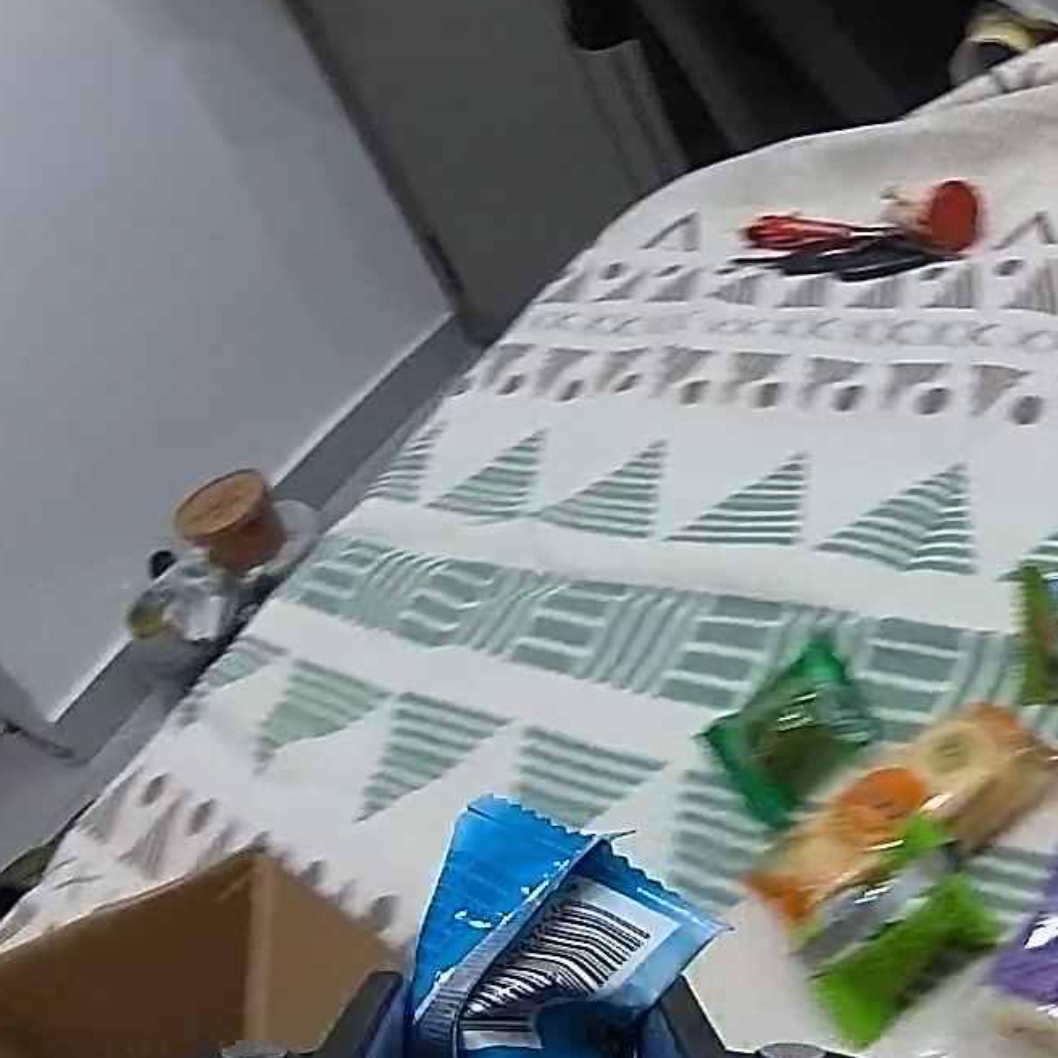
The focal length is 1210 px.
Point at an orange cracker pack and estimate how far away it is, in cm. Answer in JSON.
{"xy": [910, 799], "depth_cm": 35.2}
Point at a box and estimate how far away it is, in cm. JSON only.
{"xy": [173, 971], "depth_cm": 39.5}
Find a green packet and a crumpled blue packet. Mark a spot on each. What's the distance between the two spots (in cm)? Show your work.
Green packet: pixel (794, 726), depth ≈ 39.7 cm
Crumpled blue packet: pixel (544, 987), depth ≈ 12.7 cm
Gap across the image ≈ 9.1 cm
Depth gap = 39.7 - 12.7 = 27.0 cm
Total distance = sqrt(gap across the image^2 + depth gap^2) = sqrt(9.1^2 + 27.0^2) = 28.5 cm
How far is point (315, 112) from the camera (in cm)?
162.2
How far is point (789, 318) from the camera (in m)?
0.627
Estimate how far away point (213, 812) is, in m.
0.554
